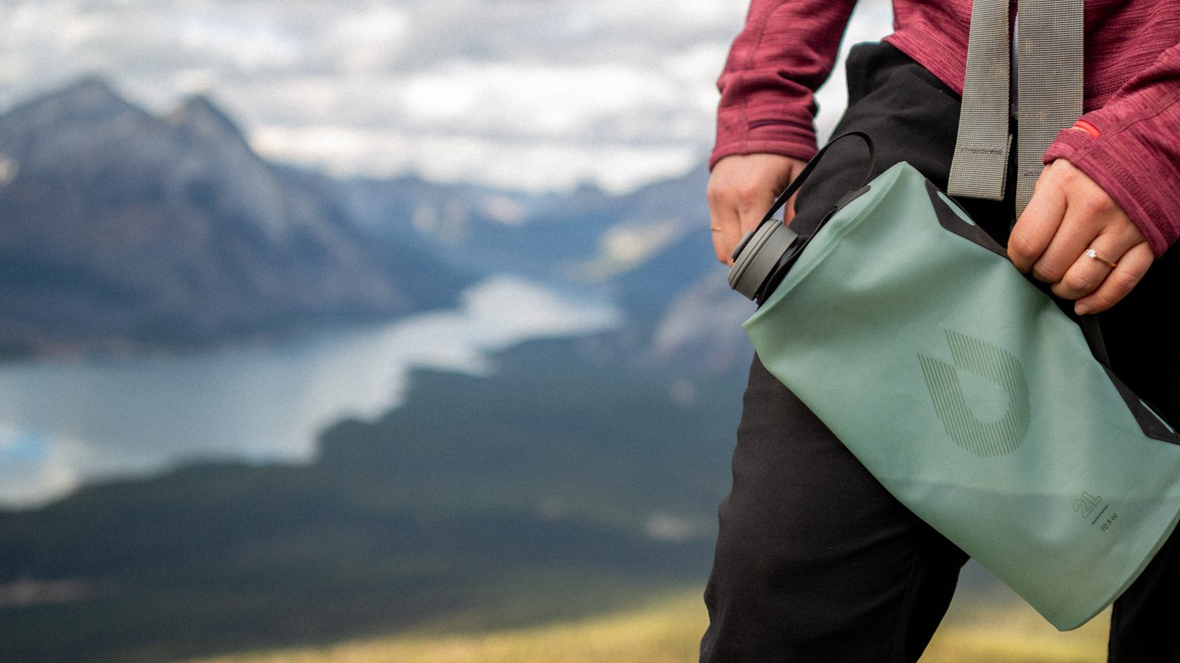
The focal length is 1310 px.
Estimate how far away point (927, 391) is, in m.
0.740
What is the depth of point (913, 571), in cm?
75.0
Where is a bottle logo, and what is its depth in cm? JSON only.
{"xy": [958, 406], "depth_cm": 73.7}
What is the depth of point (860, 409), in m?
0.727
